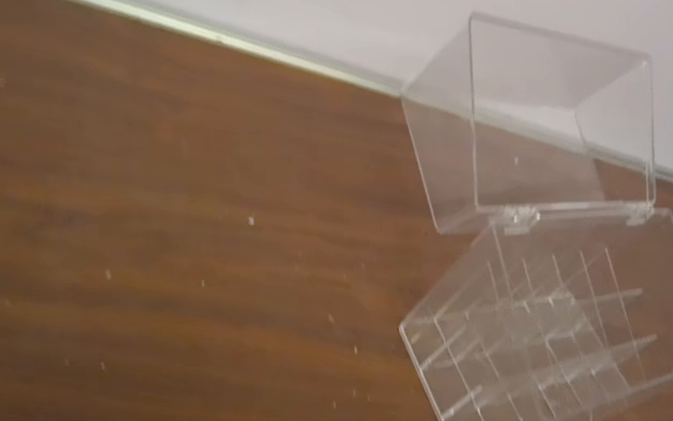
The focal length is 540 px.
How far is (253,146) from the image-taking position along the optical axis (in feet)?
1.306

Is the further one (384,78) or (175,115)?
(384,78)

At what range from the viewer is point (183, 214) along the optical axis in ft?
1.096

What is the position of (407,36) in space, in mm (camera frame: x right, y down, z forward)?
(68, -154, 521)

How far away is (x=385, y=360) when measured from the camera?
0.329m

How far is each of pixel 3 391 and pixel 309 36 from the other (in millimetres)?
369

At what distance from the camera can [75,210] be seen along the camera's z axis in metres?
0.305

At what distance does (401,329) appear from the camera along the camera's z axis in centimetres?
34.7

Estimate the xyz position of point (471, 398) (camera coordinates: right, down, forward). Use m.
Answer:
(0.083, 0.109, 0.334)

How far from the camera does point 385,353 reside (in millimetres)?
333

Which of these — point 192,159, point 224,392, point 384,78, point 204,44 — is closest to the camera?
point 224,392

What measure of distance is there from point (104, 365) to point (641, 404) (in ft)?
1.216

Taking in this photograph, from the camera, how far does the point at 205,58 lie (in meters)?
0.436

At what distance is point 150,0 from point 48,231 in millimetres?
236

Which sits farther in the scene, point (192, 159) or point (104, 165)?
point (192, 159)

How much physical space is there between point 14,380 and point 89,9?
0.273 meters

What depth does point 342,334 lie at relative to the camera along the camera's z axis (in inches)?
12.92

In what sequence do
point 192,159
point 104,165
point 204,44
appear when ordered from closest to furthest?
point 104,165, point 192,159, point 204,44

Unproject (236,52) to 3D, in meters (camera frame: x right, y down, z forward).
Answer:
(-0.083, -0.121, 0.457)

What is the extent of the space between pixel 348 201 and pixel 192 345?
0.528 ft

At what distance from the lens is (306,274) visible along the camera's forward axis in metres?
0.345

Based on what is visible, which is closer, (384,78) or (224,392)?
(224,392)

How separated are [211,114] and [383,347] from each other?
0.648ft
